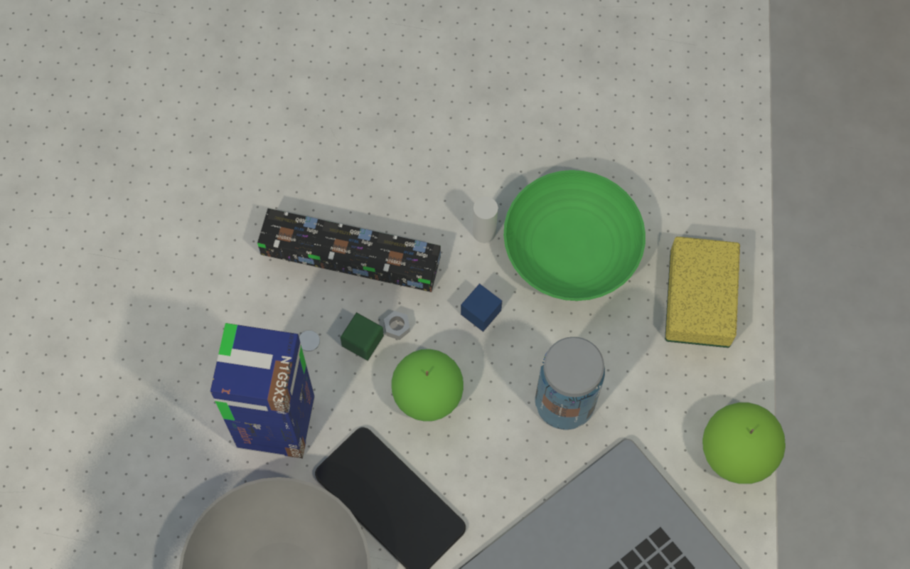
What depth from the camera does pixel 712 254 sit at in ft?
5.475

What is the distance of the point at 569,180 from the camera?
1.712m

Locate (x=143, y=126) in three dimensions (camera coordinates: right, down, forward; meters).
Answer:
(-0.355, -0.179, 1.762)

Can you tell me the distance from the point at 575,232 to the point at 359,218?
9.48 inches

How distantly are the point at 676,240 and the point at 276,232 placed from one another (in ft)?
1.421

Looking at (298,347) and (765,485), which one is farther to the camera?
(765,485)

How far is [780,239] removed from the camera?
7.963 feet

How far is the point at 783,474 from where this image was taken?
2291mm

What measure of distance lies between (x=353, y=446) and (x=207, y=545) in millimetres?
182

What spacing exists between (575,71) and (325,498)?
58.4 centimetres

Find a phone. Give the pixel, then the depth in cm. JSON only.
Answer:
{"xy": [390, 501], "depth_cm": 159.9}

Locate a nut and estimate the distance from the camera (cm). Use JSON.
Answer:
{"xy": [397, 317], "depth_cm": 167.1}

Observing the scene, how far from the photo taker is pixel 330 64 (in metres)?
1.793

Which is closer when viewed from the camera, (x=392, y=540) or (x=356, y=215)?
(x=392, y=540)

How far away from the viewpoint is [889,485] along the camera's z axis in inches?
89.98

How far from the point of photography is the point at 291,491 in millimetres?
1568

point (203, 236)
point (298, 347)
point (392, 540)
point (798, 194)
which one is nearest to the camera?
point (298, 347)

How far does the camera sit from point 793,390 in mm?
2337

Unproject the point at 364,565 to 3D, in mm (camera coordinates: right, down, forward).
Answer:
(-90, 278, 1534)
